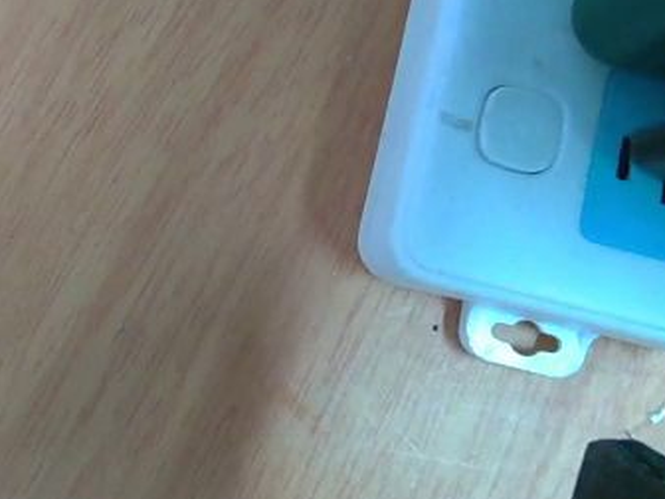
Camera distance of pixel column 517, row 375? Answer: 0.177 m.
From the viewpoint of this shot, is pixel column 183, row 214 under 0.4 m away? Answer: Yes.
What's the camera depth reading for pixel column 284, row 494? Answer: 0.165 m.
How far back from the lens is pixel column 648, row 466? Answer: 0.089 m.
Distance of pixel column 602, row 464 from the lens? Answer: 0.096 m.
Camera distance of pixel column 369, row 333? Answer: 0.170 m.
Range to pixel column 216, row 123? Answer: 0.164 m.
